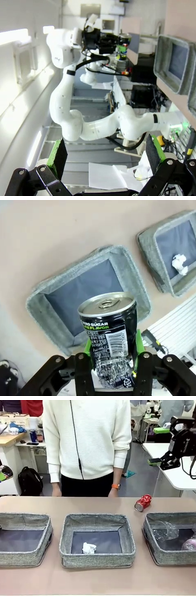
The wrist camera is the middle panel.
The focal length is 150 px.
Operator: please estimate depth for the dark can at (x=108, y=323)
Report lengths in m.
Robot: Estimated at 0.109 m.
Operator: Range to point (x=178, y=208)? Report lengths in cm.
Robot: Its depth is about 40.7 cm.
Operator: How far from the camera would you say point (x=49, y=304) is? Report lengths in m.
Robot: Around 0.411 m.
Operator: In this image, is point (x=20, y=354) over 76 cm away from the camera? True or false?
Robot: True.
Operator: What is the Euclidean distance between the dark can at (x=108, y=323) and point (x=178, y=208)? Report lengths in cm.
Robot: My estimate is 53.1 cm.
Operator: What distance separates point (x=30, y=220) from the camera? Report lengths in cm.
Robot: Its depth is about 34.0 cm.
